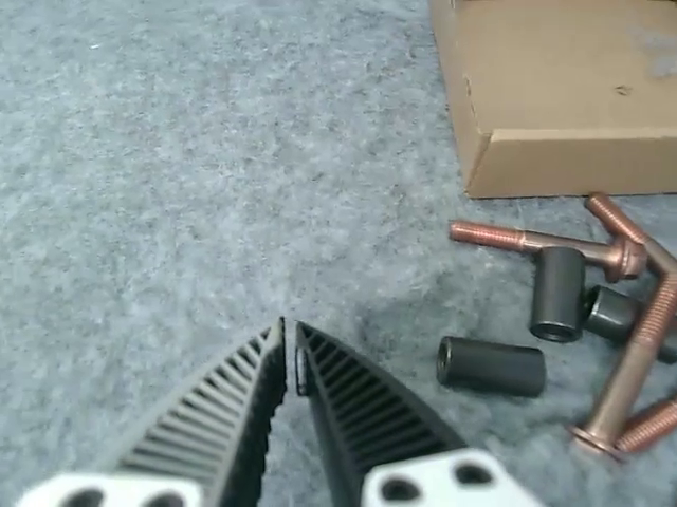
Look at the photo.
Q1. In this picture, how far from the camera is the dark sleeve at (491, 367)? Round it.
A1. 16 cm

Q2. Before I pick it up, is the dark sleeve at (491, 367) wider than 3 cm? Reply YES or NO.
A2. NO

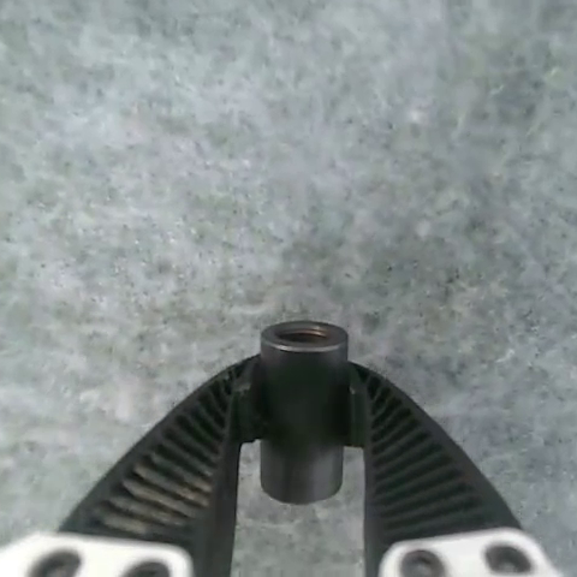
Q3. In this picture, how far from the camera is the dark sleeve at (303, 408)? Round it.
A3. 11 cm

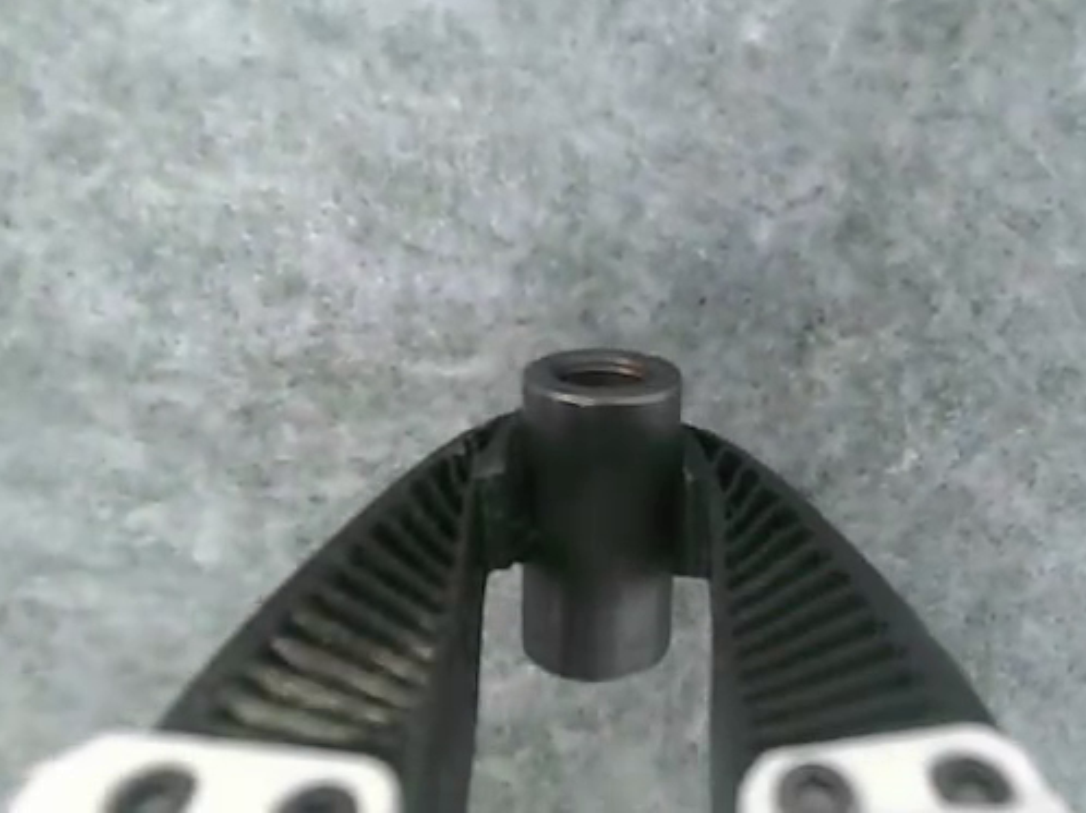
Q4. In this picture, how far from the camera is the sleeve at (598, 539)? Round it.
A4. 11 cm

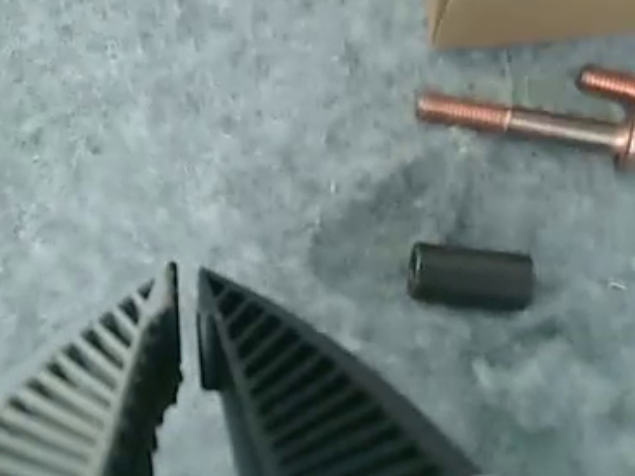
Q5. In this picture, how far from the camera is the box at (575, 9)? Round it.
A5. 23 cm

